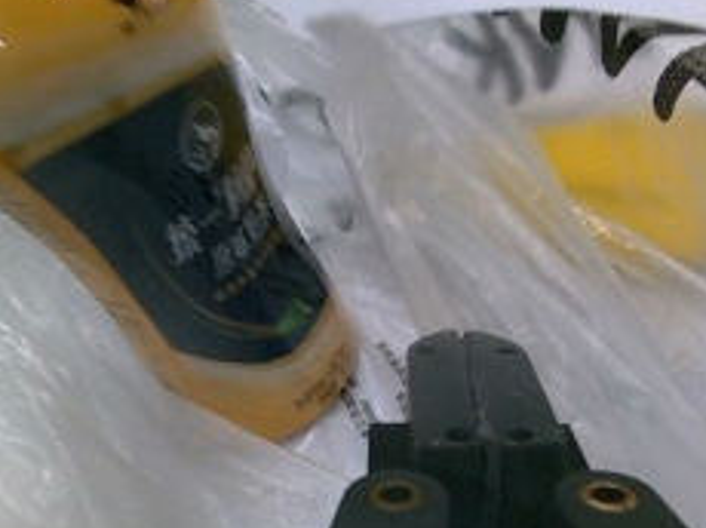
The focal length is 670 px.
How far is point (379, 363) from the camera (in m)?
0.198
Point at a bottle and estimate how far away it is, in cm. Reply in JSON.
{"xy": [167, 210], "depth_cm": 12.8}
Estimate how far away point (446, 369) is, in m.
0.095
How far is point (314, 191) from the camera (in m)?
0.238
